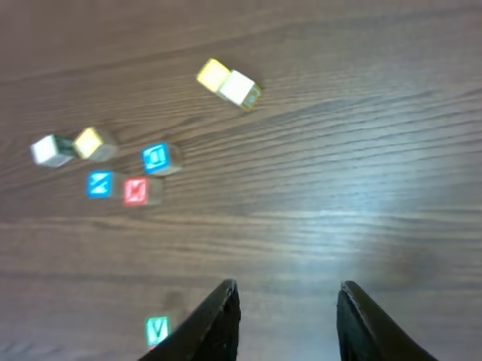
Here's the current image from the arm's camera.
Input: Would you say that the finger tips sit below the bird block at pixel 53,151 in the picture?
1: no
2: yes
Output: 2
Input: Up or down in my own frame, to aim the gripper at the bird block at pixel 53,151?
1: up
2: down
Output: 2
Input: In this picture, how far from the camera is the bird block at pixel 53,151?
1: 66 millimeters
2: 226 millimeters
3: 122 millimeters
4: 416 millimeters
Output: 4
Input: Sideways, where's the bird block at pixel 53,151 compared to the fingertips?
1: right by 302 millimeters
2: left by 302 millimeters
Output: 2
